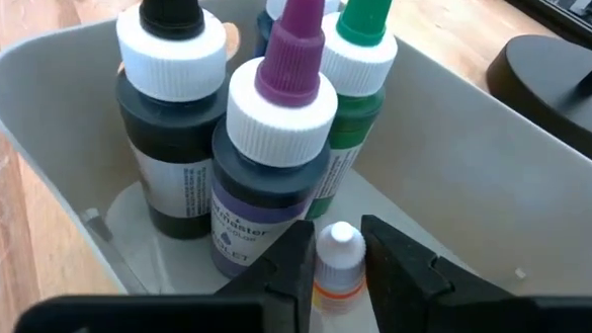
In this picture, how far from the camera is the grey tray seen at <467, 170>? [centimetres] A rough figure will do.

15

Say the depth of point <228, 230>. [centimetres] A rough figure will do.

11

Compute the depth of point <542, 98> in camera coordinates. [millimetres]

236

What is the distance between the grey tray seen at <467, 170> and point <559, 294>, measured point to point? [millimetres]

59

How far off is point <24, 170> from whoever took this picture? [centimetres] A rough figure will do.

16

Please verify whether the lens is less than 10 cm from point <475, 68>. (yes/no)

No

